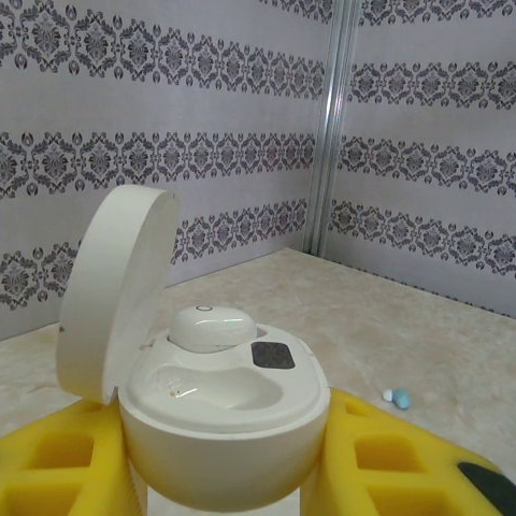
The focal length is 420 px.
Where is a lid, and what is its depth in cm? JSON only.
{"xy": [117, 278], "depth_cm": 6.1}
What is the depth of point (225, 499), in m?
0.066
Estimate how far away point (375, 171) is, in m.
0.834
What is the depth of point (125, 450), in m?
0.070
